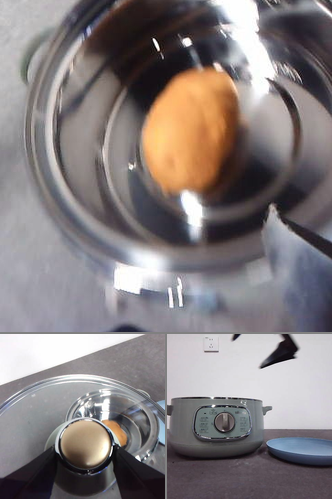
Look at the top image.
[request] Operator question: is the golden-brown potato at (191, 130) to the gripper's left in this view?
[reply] No.
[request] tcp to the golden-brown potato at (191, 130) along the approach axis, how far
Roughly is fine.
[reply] 15 cm.
